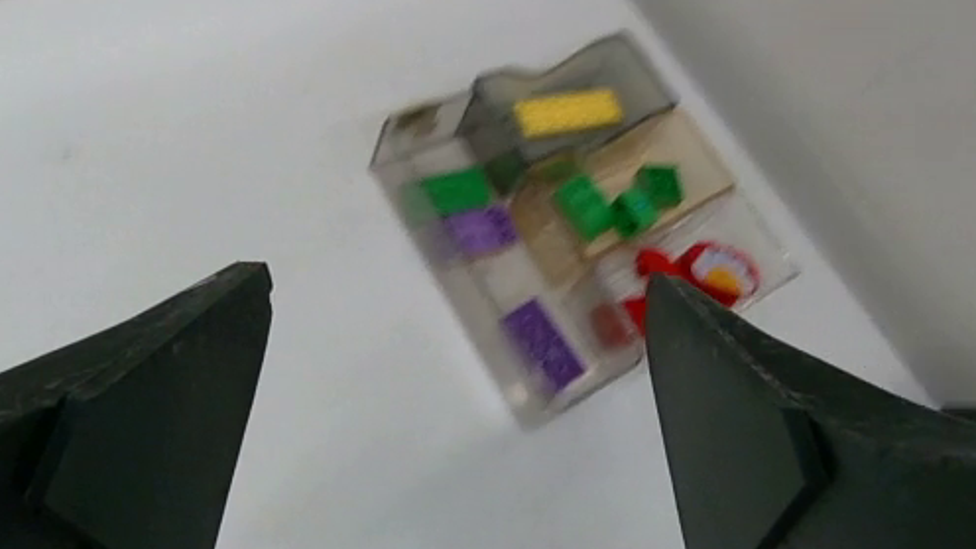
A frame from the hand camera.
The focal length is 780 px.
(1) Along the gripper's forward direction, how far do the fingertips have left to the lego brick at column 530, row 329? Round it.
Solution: about 7 inches
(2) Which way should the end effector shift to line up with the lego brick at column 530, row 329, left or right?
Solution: right
